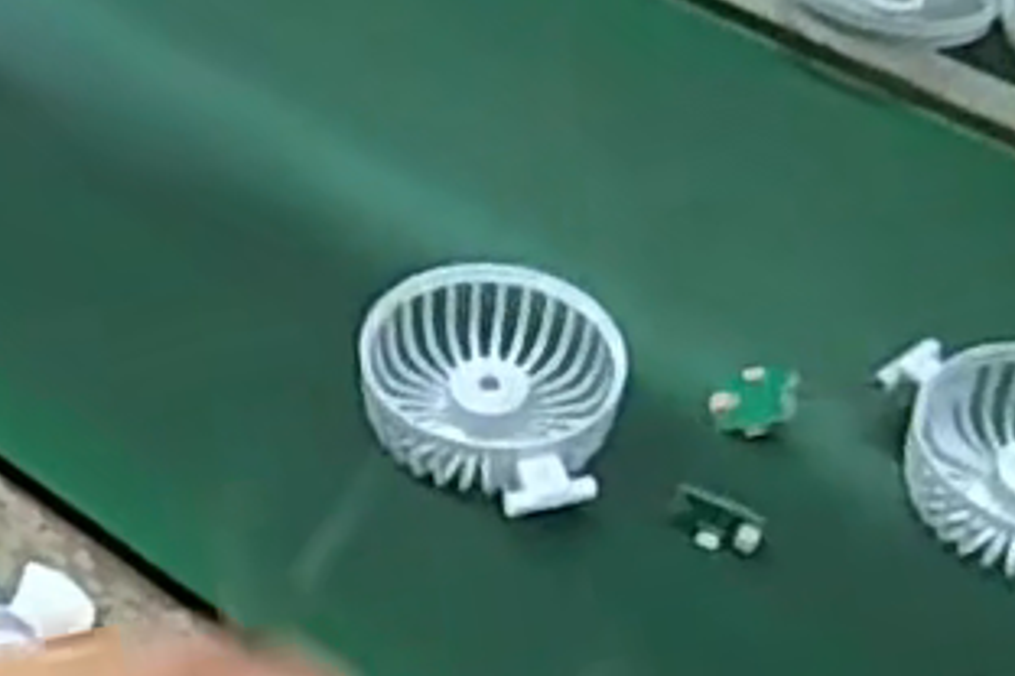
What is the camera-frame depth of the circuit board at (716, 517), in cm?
61.9
